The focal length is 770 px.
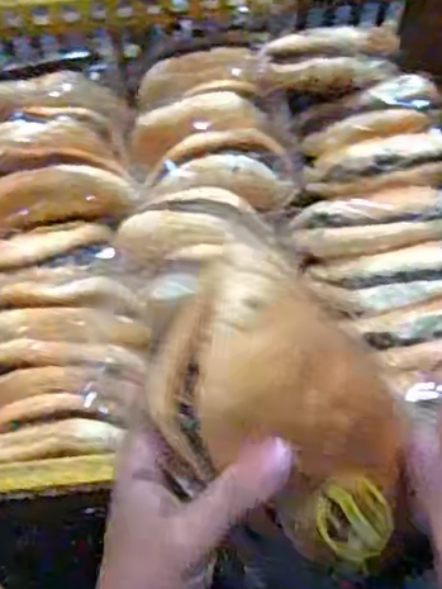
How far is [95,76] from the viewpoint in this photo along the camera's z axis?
743mm

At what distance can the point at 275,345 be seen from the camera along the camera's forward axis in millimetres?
304

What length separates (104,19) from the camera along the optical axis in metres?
0.721

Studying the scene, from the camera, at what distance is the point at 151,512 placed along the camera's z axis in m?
0.312

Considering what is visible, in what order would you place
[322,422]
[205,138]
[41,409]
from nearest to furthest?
1. [322,422]
2. [41,409]
3. [205,138]

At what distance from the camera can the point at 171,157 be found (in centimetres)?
70.3

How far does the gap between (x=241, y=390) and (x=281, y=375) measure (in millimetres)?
17

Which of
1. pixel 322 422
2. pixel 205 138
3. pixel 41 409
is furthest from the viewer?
pixel 205 138

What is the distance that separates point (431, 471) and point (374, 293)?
14.00 inches

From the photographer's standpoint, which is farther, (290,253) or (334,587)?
(290,253)

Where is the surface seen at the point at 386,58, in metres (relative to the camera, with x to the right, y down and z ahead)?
(0.150, -0.215, 0.713)

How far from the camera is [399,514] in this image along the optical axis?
0.336 m

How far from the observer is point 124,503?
0.322m

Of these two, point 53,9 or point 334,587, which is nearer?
point 334,587

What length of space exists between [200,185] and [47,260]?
15.2 centimetres

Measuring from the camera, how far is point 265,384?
0.993 ft

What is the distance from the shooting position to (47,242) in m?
0.675

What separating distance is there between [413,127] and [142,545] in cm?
51.8

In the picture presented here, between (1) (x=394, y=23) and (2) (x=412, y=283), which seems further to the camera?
(1) (x=394, y=23)

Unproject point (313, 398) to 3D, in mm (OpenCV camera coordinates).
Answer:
(37, 42, 312)

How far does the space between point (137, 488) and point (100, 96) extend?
0.517 meters

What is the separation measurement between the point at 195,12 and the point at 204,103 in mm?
89

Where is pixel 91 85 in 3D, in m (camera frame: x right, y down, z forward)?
(-0.127, -0.204, 0.747)
